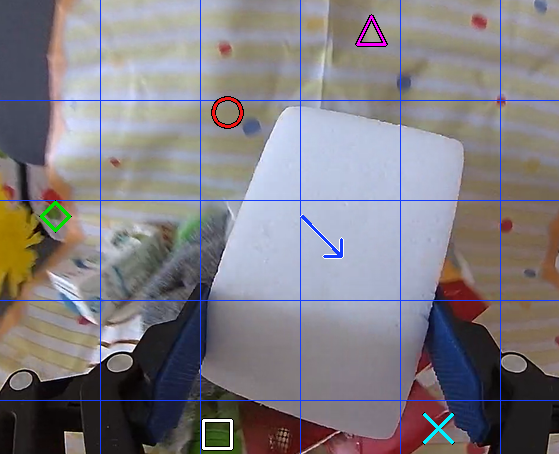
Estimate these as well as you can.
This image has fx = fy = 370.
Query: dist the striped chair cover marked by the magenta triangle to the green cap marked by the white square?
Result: 312 millimetres
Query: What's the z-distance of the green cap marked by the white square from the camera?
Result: 172 millimetres
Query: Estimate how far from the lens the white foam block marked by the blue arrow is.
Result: 107 millimetres
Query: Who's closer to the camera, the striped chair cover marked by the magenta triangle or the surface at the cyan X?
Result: The surface at the cyan X
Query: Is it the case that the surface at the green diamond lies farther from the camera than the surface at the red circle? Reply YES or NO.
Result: YES
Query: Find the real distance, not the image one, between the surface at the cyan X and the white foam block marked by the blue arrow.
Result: 138 millimetres
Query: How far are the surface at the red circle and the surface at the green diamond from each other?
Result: 319 millimetres
